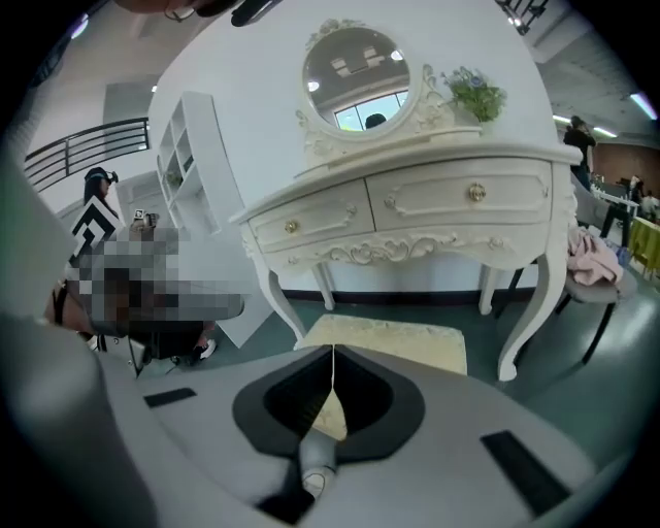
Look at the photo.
Q1. Could you tell me how far apart the spot at (267, 333) and the white dressing table located at (413, 211) really are in meters? Number only.
A1. 1.124

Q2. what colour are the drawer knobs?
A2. The drawer knobs are gold.

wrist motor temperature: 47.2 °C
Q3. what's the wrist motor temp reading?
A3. The wrist motor temperature reads 47.2 °C.

Q4. Find the distance between the spot at (225, 163) and the camera. I need it in meters. Number only.
A4. 0.830

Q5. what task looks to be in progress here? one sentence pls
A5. The gripper is facing a piece of furniture with drawers, perhaps to open one, but it isn't touching anything yet so the exact task isn't clear.

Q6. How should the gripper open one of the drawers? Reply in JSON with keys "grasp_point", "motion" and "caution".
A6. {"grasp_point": "the round knob on the drawer front", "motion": "pull straight out slowly", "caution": "avoid scraping the carved trim"}

Q7. How far back is the spot at (267, 333) relative to the spot at (276, 269), as seen by the camera in meters? Number only.
A7. 0.512

Q8. What's the distance to the white dressing table located at (413, 211) from the camera position in meters? Number only.
A8. 0.280

